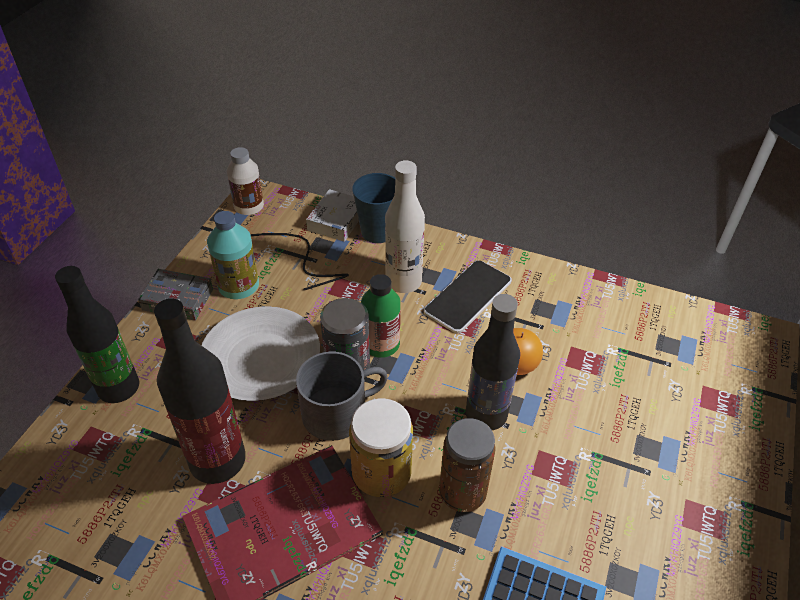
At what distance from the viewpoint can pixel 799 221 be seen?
2.34m

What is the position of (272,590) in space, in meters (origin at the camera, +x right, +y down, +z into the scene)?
(-0.150, 0.341, 0.881)

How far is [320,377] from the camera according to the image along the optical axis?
3.481 feet

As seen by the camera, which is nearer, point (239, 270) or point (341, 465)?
point (341, 465)

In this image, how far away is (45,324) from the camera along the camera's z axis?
202.8cm

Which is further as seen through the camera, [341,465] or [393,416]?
[341,465]

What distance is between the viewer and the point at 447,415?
106.0cm

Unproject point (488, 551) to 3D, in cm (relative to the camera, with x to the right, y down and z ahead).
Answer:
(10.9, 31.0, 92.6)

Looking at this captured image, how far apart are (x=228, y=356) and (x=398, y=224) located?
32.1 cm

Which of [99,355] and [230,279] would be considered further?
[230,279]

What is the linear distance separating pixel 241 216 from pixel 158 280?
214 mm

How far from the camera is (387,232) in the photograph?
3.748 feet

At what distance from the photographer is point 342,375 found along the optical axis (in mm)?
1062

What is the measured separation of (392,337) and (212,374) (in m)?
0.32

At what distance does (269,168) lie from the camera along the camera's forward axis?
2.50m

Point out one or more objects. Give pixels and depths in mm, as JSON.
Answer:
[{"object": "bottle", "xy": [197, 400], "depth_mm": 850}]

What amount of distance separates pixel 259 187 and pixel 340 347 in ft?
1.41

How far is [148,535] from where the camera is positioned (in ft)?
3.07
